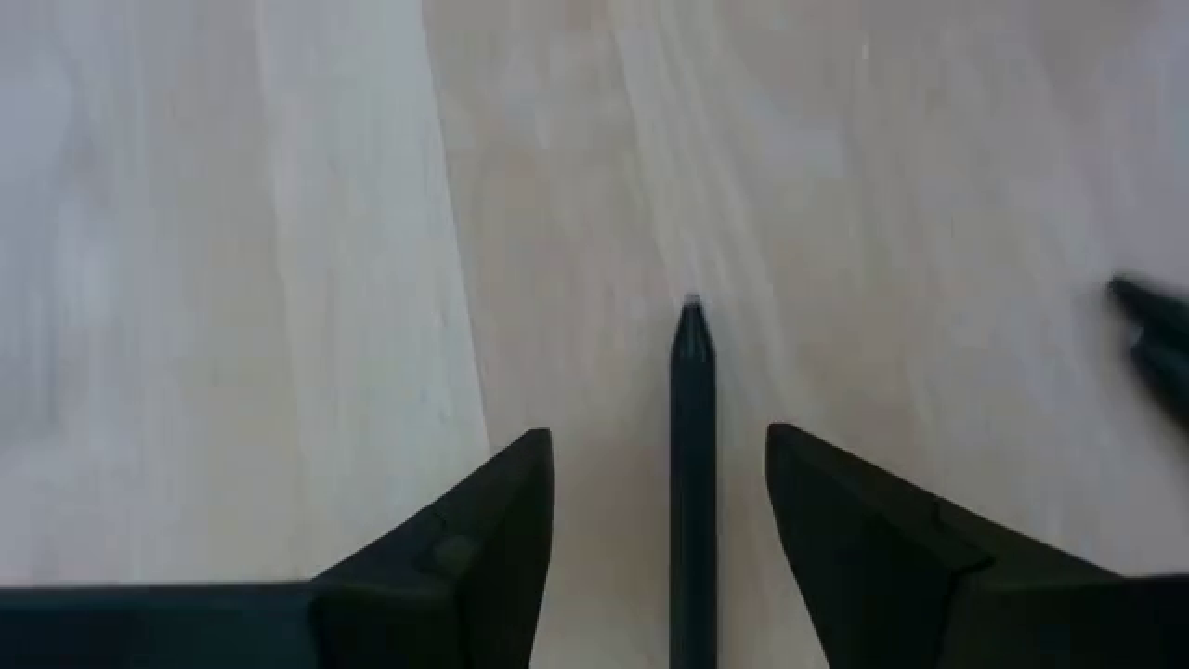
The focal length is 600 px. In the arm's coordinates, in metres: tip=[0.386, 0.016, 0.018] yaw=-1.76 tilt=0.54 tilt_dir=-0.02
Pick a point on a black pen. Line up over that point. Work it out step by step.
Black pen: pixel (693, 487)
Where the gripper would land: (656, 445)
Error right in the picture: about 0.008 m
Error up in the picture: about -0.010 m
Picture right, in the arm's axes = (cos(yaw), sin(yaw)) = (cos(-1.76), sin(-1.76)) = (-0.188, -0.982)
Picture up, in the arm's axes = (-sin(yaw), cos(yaw)) = (0.982, -0.188)
Move = error right * picture right + error up * picture up = 0.008 * (-0.188, -0.982) + (-0.010) * (0.982, -0.188) = (-0.011, -0.006) m
Goal = tip + move = (0.386, 0.016) + (-0.011, -0.006) = (0.375, 0.010) m
Length of the move = sqrt((-0.011)^2 + (-0.006)^2) = 0.013 m
Lined up to begin with (within 0.02 m)? 0.013 < 0.02, so yes
